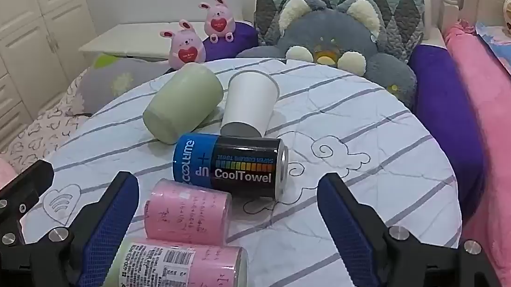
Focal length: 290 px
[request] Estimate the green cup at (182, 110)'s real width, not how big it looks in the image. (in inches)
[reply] I'd say 3in.
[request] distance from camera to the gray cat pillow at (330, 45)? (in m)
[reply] Its depth is about 0.87m.
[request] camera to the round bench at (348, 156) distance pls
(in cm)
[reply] Looks like 31cm.
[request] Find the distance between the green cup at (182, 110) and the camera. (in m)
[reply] Roughly 0.37m from the viewpoint.
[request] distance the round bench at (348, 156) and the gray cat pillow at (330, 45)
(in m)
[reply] Just about 0.64m.
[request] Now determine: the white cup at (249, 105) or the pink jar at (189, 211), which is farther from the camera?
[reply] The white cup, I'd say.
